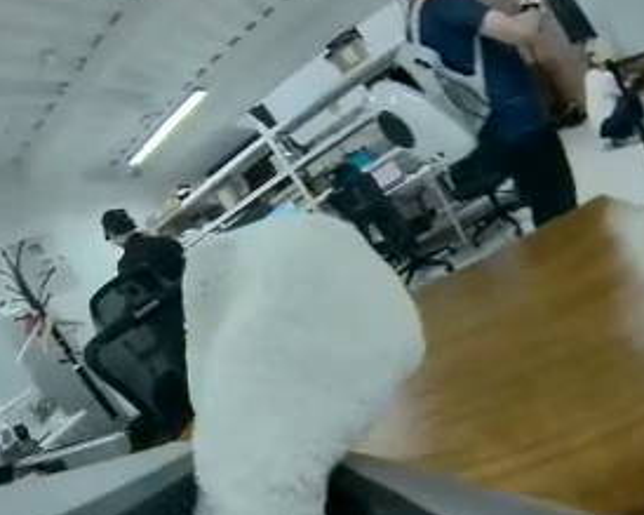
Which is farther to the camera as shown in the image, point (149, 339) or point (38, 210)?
point (38, 210)

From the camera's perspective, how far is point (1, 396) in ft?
5.816

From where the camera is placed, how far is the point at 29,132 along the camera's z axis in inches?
95.73

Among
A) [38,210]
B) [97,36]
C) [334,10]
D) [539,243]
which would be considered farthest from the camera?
[334,10]

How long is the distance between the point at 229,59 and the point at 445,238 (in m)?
3.005

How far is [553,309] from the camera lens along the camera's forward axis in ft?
1.485

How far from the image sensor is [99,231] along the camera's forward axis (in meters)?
3.305

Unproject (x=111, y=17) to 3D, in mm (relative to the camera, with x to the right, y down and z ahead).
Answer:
(-1445, -1771, 2017)

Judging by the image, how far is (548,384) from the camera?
13.58 inches

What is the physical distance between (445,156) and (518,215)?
2.149 metres

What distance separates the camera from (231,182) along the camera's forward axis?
4180 millimetres

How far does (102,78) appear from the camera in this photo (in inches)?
89.79

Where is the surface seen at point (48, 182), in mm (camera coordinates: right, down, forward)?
(-2833, -830, 3027)

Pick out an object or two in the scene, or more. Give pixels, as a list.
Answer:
- white cloth (273, 440)

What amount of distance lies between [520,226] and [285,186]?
235.4 centimetres

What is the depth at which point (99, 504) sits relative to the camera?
57 mm

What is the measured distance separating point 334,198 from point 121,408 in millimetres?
2119

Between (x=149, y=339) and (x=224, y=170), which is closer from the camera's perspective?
(x=149, y=339)
